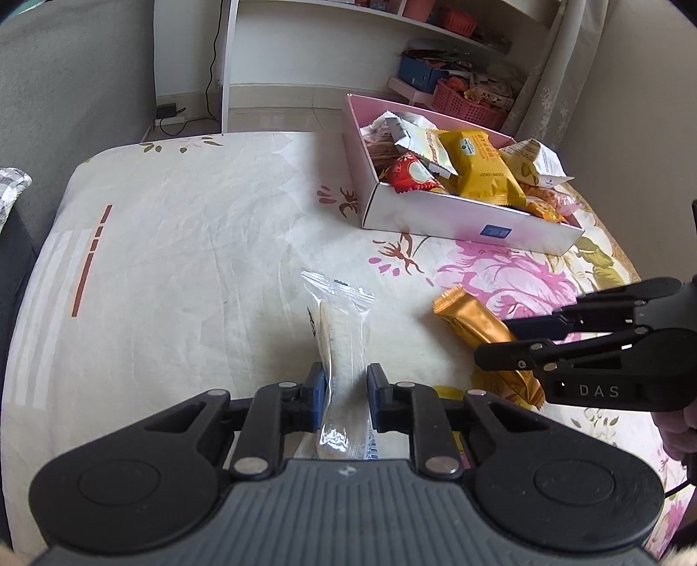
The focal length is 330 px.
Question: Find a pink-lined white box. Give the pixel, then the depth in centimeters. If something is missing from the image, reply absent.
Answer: (471, 218), 25.8 cm

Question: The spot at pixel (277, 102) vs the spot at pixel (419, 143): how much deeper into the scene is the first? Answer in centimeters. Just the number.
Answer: 78.2

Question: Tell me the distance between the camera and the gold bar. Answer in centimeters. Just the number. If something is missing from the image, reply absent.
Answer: 19.9

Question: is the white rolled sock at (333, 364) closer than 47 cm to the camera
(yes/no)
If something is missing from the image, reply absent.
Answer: absent

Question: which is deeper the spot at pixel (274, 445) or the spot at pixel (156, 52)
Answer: spot at pixel (156, 52)

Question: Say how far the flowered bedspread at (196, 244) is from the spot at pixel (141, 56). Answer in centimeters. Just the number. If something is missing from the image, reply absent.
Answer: 79.5

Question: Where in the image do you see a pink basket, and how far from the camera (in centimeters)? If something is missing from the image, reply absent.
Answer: (462, 107), 83.8 cm

